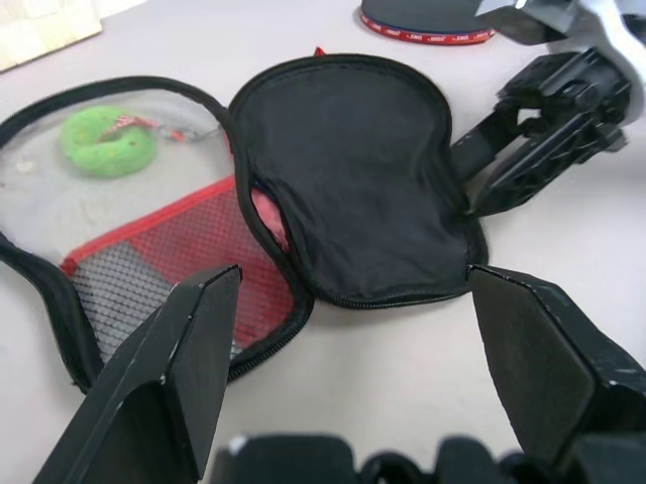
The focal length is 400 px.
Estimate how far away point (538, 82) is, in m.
0.206
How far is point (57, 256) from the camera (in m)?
0.242
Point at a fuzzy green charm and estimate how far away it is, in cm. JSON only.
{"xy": [122, 153], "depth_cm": 29.6}
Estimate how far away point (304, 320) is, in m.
0.204
